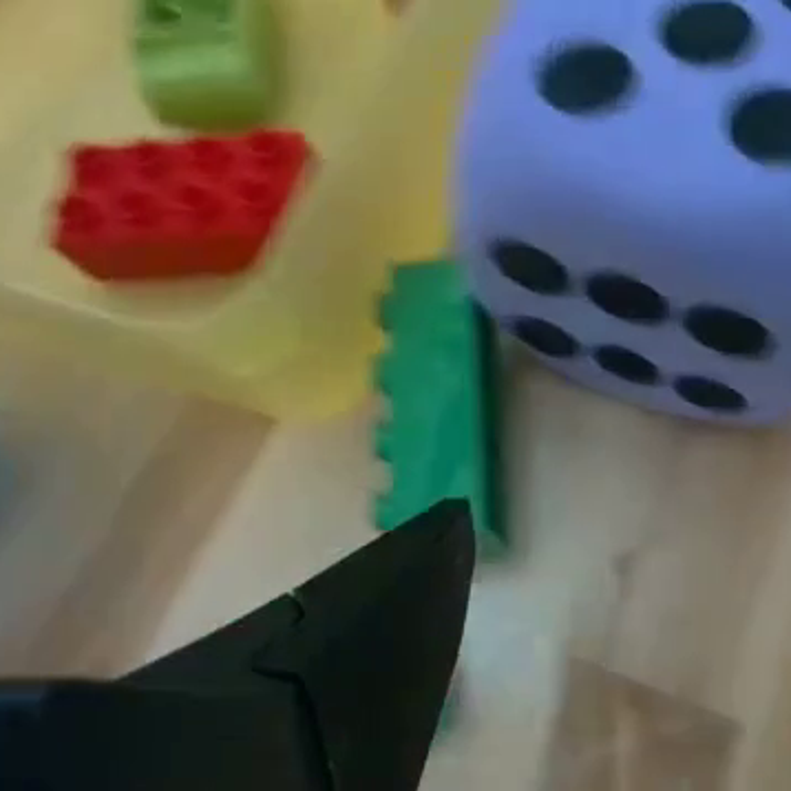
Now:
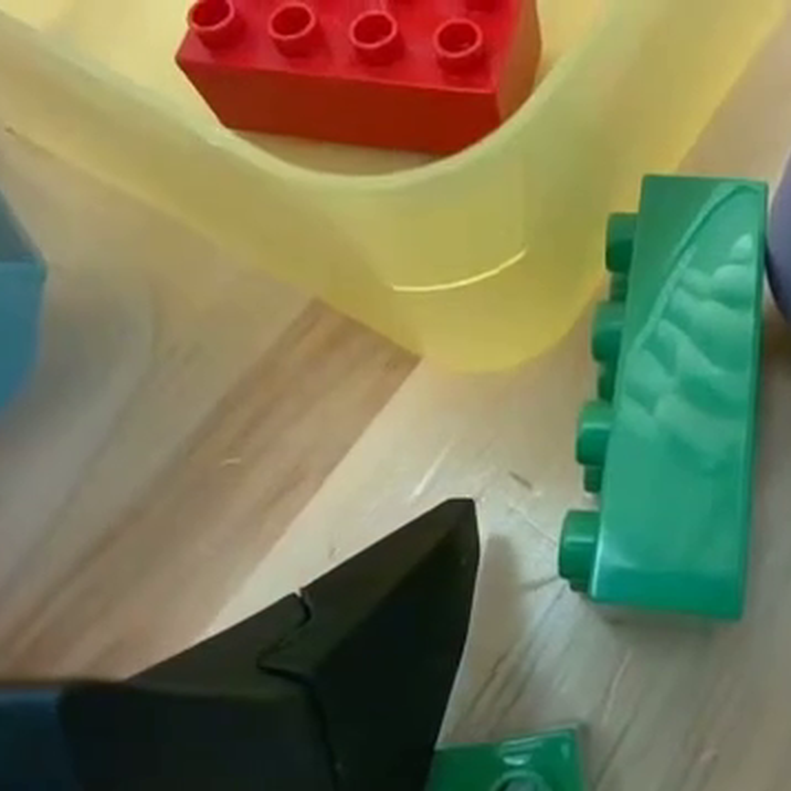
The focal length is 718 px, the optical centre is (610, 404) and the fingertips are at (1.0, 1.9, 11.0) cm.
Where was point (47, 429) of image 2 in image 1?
[6, 533]
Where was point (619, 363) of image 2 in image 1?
[399, 393]
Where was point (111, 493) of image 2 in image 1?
[63, 568]
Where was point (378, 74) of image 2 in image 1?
[205, 227]
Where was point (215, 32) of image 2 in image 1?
[79, 220]
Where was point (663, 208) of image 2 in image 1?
[411, 285]
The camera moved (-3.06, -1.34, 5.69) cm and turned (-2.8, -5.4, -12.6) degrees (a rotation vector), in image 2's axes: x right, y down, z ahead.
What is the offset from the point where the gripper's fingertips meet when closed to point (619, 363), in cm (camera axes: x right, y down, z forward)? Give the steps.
Match in image 1: (399, 393)
Lens distortion: small
Without the rotation = (399, 393) rotated by (2.8, 5.4, 12.6) degrees = (481, 321)
Disparity in x = 481 - 619 = -138 px
Pixels from centre = 481 - 610 = -129 px
Depth = (focal length · move right - pixels from centre · move ahead) / disparity = (718 · (-3.06) - (-129) · 5.69) / (-138) = (-2197.08 - (-734.01)) / (-138) = -1463.07 / (-138) = 10.6 cm
Right of the camera = (x - centre x) · depth / focal length = (619 - 610) · 10.6 / 718 = 0.1 cm
Down from the camera = (y - centre y) · depth / focal length = (363 - 404) · 10.6 / 718 = -0.6 cm
Offset = (right, down, depth) - fingertips = (0.1, -0.6, 10.6) - (1.0, 1.9, 11.0) = (-0.9, -2.5, -0.4) cm
Is that point where the fingertips would close? no
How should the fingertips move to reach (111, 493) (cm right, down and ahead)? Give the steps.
Match in image 1: (63, 568)
Lens distortion: small
Without the rotation = (63, 568) rotated by (2.8, 5.4, 12.6) degrees = (149, 415)
Disparity in y = 415 - 493 = -78 px
Pixels from centre = 415 - 404 = 11 px
Depth = (focal length · move down - pixels from centre · move ahead) / disparity = (718 · (-1.34) - 11 · 5.69) / (-78) = (-962.12 - 62.59) / (-78) = -1024.71 / (-78) = 13.1 cm
Right of the camera = (x - centre x) · depth / focal length = (111 - 610) · 13.1 / 718 = -9.1 cm
Down from the camera = (y - centre y) · depth / focal length = (493 - 404) · 13.1 / 718 = 1.6 cm
Offset = (right, down, depth) - fingertips = (-9.1, 1.6, 13.1) - (1.0, 1.9, 11.0) = (-10.1, -0.3, 2.1) cm
Is that point where the fingertips would close? no
